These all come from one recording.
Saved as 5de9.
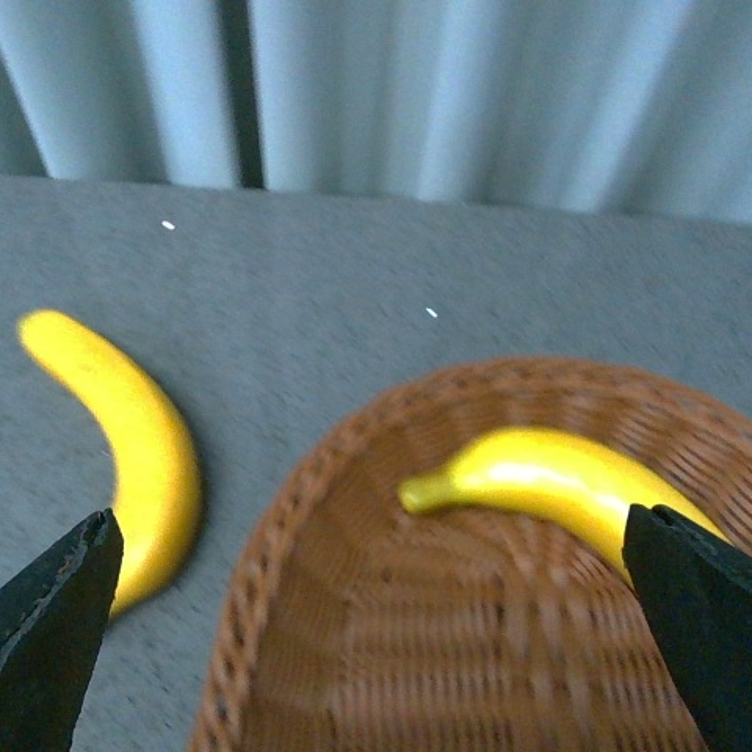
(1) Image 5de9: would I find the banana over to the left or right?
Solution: left
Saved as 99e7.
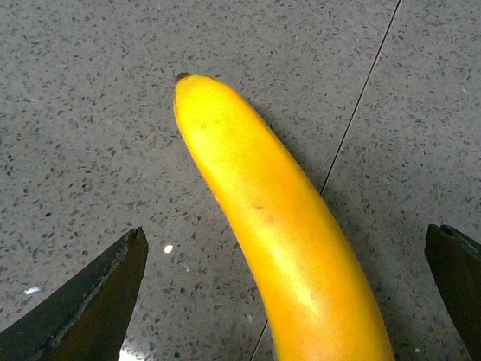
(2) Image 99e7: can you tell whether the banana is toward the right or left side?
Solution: right
